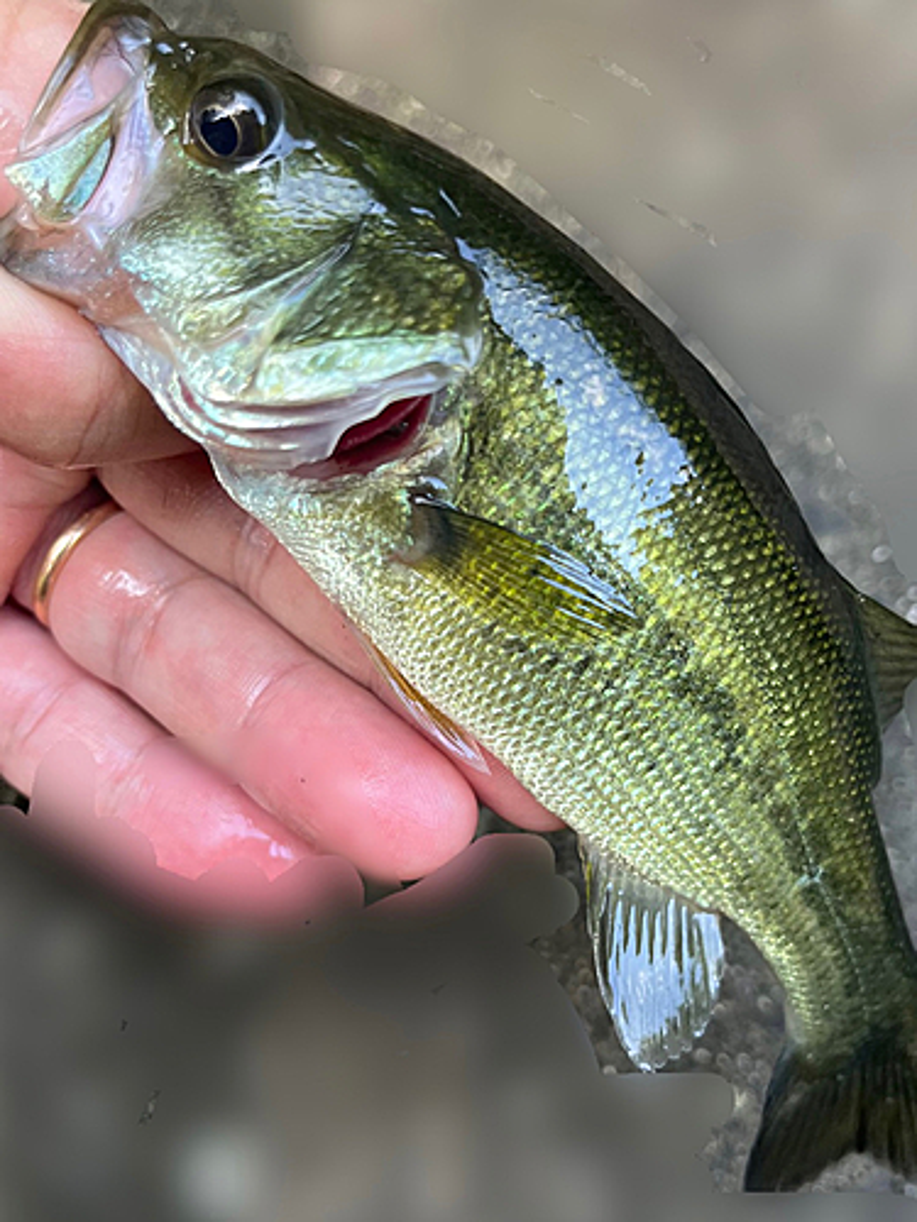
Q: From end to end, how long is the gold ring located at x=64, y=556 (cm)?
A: 1.9 cm
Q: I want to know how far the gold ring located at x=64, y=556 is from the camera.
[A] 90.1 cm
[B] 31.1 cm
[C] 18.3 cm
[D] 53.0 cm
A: [C] 18.3 cm
